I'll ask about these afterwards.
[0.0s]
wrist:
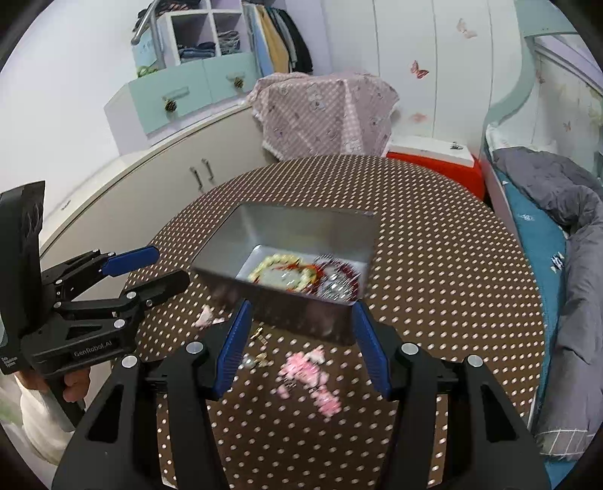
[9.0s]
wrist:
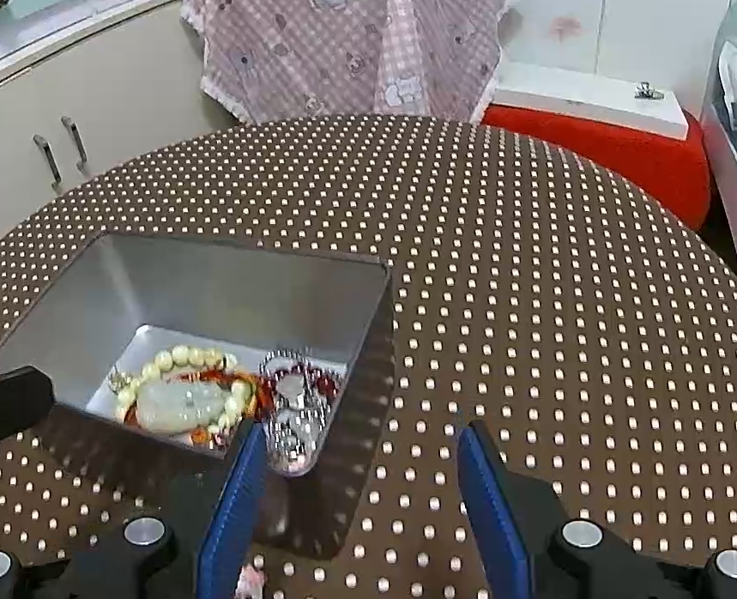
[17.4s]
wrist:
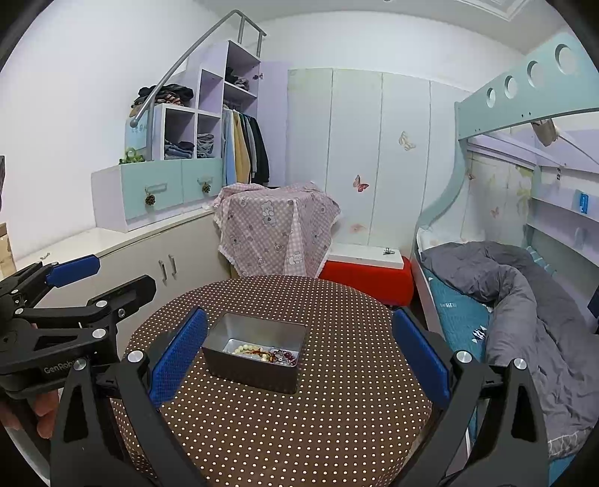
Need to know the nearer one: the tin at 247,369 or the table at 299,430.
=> the table
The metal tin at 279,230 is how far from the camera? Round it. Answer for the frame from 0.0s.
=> Roughly 25 cm.
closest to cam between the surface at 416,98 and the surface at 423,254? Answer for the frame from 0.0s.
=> The surface at 423,254 is nearer.
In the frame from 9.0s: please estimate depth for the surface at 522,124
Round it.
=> I'd estimate 130 cm.
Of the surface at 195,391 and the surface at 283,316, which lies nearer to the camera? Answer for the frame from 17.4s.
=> Closer: the surface at 195,391
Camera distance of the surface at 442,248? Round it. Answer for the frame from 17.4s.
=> Roughly 134 cm from the viewpoint.
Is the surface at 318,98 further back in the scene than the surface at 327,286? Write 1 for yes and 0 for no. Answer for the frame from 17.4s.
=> 1
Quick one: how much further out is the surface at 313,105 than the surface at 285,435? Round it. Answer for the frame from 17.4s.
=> By about 136 cm.
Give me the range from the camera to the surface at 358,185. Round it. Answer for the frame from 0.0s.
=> About 35 cm.
